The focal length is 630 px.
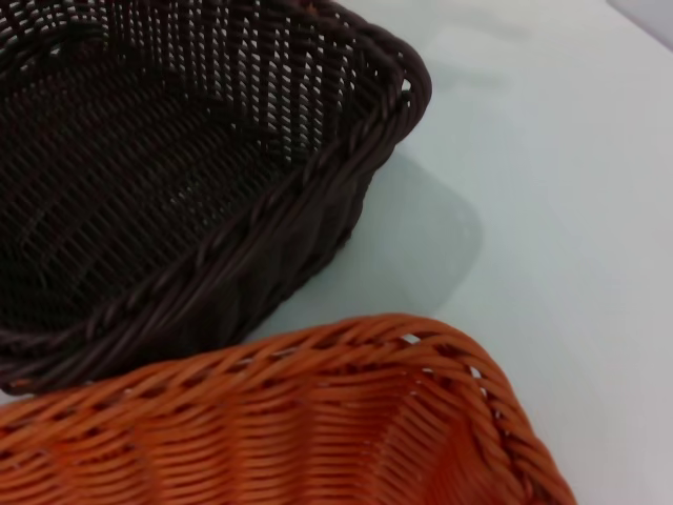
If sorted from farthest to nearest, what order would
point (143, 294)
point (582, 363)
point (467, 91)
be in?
point (467, 91), point (582, 363), point (143, 294)

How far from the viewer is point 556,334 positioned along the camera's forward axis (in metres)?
0.30

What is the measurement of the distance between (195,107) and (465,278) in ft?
0.60

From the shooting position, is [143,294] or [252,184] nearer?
[143,294]

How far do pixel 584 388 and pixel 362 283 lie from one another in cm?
11.0

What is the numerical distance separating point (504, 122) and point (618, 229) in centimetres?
9.4

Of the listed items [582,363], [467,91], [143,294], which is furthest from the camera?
[467,91]

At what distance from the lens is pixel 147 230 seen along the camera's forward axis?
0.32 meters

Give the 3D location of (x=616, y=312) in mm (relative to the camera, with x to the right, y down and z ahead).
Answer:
(129, 28, 303)

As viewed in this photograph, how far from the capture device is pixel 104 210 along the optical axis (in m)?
0.32

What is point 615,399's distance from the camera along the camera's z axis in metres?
0.28

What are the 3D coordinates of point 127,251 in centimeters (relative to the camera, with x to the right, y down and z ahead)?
(-10.4, -0.1, 30.9)

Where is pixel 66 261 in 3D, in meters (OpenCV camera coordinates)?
(-0.132, 0.004, 0.306)

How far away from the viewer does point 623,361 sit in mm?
288

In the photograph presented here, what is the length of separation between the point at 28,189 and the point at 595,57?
0.35 meters

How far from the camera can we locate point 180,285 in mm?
193

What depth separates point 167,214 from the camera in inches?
12.70

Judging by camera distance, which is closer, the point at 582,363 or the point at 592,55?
the point at 582,363

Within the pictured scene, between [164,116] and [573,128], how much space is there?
23.9 cm

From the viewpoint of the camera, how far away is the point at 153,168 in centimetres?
34.1

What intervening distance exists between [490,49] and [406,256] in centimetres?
18.3

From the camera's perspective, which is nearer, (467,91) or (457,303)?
(457,303)

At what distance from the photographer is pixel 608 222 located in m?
0.34
